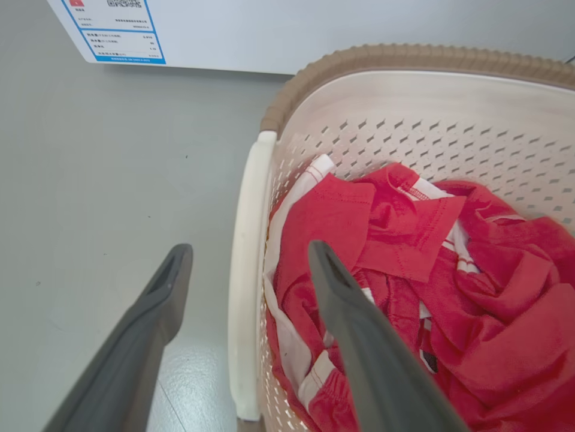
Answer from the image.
How far does the camera sit from the spot at pixel (124, 114)?
Options: 28.8 cm | 79.6 cm | 47.9 cm | 132.3 cm
Answer: 28.8 cm
Is it more than 20 cm from the camera to the spot at pixel (87, 178)?
Options: No | Yes
Answer: Yes
Could you figure out which of the spot at pixel (345, 292) and the spot at pixel (380, 173) is farther away?
Options: the spot at pixel (380, 173) | the spot at pixel (345, 292)
Answer: the spot at pixel (380, 173)
Taking the spot at pixel (33, 351) as the closer one, how much farther is the spot at pixel (136, 84)?
Options: 7.7 cm | 4.1 cm | 2.1 cm | 14.8 cm
Answer: 7.7 cm
